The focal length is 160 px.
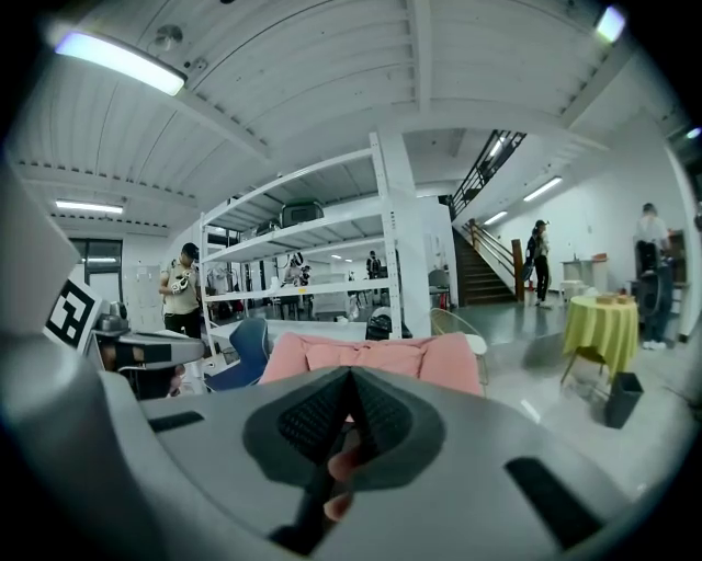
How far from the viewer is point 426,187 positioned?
658.7 centimetres

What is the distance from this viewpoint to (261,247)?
4.327ft

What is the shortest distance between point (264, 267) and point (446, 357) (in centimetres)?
735.8

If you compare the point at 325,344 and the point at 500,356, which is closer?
the point at 325,344

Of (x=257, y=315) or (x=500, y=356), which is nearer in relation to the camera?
(x=500, y=356)

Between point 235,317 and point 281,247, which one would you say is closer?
point 281,247

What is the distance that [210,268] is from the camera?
3955 mm

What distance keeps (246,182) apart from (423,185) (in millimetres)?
7261

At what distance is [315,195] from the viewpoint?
53.82 inches

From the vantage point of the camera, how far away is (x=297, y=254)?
5.776 feet

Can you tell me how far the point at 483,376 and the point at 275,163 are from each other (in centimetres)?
335.0

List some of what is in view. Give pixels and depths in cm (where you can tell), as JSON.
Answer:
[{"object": "strap", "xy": [307, 514]}, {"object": "pink armchair", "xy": [373, 355], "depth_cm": 46.5}]

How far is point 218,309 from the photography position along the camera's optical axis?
155.98 inches

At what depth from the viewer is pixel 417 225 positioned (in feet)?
4.048

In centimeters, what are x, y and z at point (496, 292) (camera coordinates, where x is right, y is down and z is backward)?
(310.1, 20.8, -291.6)

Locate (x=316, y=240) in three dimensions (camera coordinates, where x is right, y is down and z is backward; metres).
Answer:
(-0.326, -0.377, -1.441)

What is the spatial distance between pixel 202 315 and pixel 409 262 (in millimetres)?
5180

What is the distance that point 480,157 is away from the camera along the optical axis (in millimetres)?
3000
